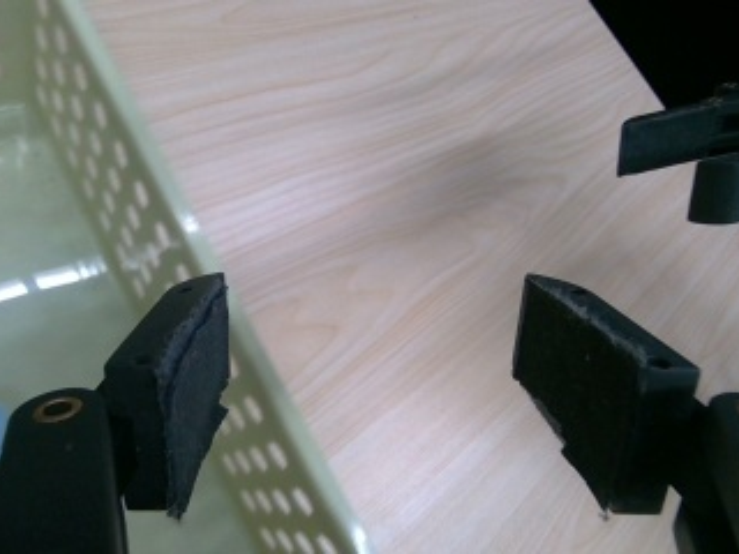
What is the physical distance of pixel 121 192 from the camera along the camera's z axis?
0.166 metres

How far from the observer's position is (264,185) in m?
0.258

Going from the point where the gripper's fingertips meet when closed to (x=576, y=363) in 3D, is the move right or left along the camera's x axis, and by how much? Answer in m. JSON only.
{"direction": "right", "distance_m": 0.029}

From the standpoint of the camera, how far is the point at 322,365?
23.9cm

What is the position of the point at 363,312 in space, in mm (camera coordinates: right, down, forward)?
(-4, 19, 260)

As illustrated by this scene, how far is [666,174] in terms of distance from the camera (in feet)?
1.531

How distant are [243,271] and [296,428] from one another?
11.5 centimetres

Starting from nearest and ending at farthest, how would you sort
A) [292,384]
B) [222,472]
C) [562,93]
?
[222,472] < [292,384] < [562,93]

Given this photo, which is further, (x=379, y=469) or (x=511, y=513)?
(x=511, y=513)

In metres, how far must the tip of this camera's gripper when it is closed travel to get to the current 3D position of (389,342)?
0.151

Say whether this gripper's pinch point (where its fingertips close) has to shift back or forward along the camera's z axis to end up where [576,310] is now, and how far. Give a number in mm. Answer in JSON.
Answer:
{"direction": "back", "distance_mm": 40}

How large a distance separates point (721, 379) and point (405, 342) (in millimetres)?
278

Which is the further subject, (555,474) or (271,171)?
(555,474)

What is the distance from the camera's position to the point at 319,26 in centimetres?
31.9

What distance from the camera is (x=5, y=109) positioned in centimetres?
20.3

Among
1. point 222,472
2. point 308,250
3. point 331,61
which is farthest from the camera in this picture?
point 331,61

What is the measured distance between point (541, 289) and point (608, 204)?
14.28 inches

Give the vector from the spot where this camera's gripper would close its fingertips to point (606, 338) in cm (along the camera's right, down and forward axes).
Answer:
(3.0, 0.0, -4.7)

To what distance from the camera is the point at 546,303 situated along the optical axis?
0.270 feet

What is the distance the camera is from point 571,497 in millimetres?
284

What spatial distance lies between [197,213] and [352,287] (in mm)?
86

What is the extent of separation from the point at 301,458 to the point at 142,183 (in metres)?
0.095

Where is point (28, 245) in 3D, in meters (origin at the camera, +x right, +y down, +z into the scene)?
(-0.138, -0.013, 0.191)

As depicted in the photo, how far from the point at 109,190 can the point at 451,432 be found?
19.6cm

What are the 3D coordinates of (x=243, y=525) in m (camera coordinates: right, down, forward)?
(-0.050, 0.098, 0.193)

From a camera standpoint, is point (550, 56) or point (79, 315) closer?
point (79, 315)

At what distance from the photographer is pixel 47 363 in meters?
0.181
